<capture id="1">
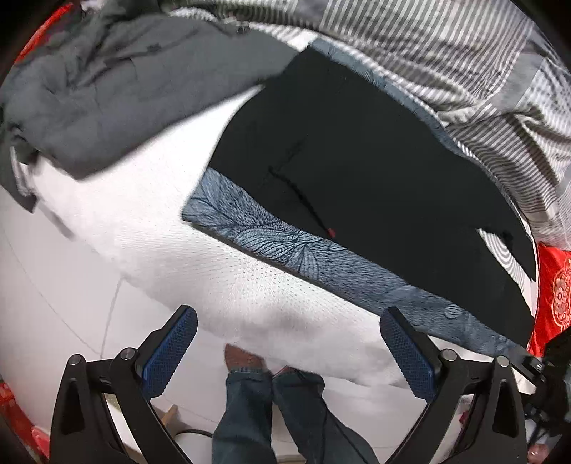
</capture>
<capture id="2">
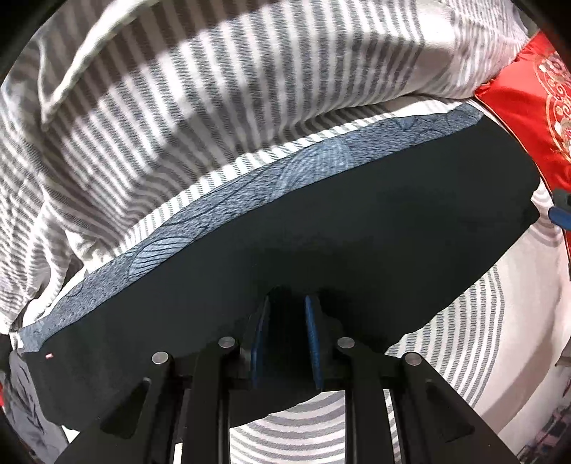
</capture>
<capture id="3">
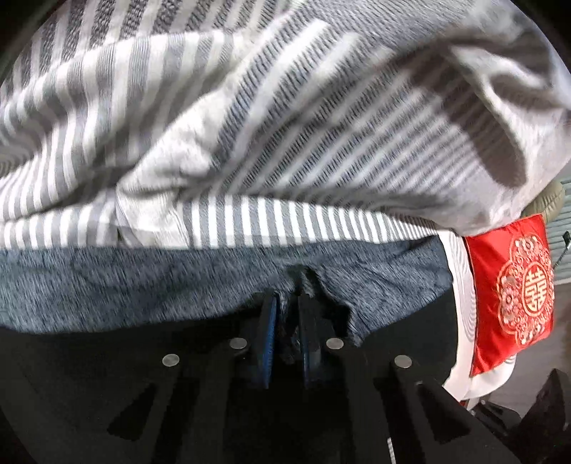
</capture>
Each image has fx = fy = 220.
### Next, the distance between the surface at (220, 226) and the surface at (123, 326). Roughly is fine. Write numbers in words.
Eleven centimetres

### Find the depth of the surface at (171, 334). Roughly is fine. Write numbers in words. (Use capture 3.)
Twelve centimetres

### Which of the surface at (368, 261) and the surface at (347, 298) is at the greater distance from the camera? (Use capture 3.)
The surface at (368, 261)

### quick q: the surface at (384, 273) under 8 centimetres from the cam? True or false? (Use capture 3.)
False

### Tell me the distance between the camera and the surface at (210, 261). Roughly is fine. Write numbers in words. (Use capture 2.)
Fifteen centimetres

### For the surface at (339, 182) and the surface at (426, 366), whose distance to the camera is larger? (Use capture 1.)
The surface at (339, 182)

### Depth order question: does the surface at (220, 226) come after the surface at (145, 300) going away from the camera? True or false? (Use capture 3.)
True

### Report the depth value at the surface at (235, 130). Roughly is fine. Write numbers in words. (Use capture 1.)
Twenty centimetres

